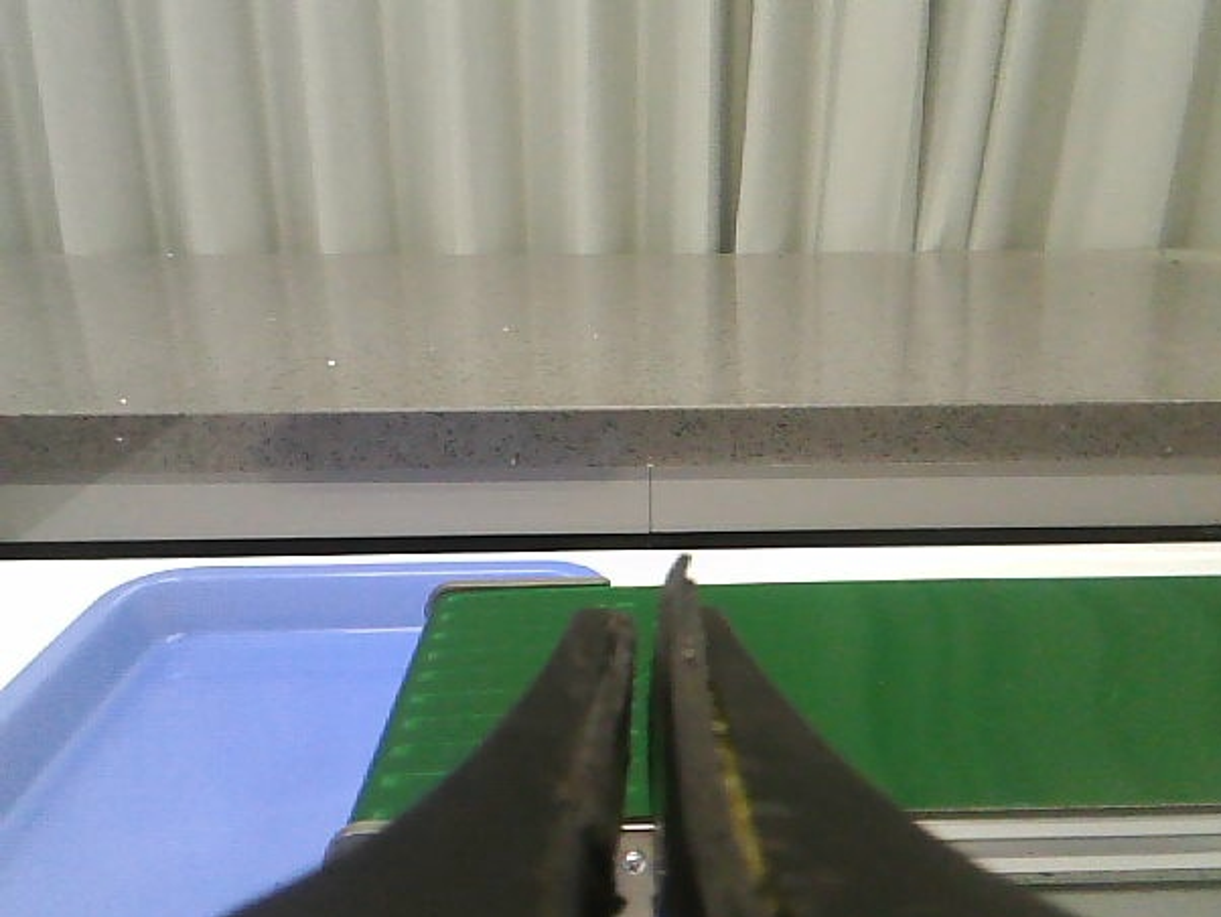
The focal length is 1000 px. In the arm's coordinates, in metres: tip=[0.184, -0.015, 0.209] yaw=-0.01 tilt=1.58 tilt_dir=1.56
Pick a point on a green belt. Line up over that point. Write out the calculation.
Green belt: at (972, 680)
Where the gripper would land: below the picture
Gap right in the picture ≈ 0.112 m
Gap up in the picture ≈ 0.217 m
Picture right, in the arm's axes = (cos(yaw), sin(yaw)) = (cos(-0.01), sin(-0.01)) = (1.000, -0.010)
Picture up, in the arm's axes = (-sin(yaw), cos(yaw)) = (0.010, 1.000)
Move = gap right × picture right + gap up × picture up = 0.112 × (1.000, -0.010) + 0.217 × (0.010, 1.000) = (0.114, 0.216) m
New position = tip + move = (0.184, -0.015) + (0.114, 0.216) = (0.298, 0.201) m
Length of the move = √(0.114² + 0.216²) = 0.244 m
Lined up already (within 0.02 m)? 0.244 ≥ 0.02, so no
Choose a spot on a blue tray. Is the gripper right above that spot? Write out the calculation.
Blue tray: at (183, 751)
Where the gripper would land: below the picture
Gap right in the picture ≈ -0.213 m
Gap up in the picture ≈ 0.271 m
Picture right, in the arm's axes = (cos(yaw), sin(yaw)) = (cos(-0.01), sin(-0.01)) = (1.000, -0.010)
Picture up, in the arm's axes = (-sin(yaw), cos(yaw)) = (0.010, 1.000)
Move = gap right × picture right + gap up × picture up = -0.213 × (1.000, -0.010) + 0.271 × (0.010, 1.000) = (-0.210, 0.273) m
New position = tip + move = (0.184, -0.015) + (-0.210, 0.273) = (-0.026, 0.258) m
Length of the move = √((-0.210)² + 0.273²) = 0.344 m
Lined up (within 0.02 m)? 0.344 ≥ 0.02, so no
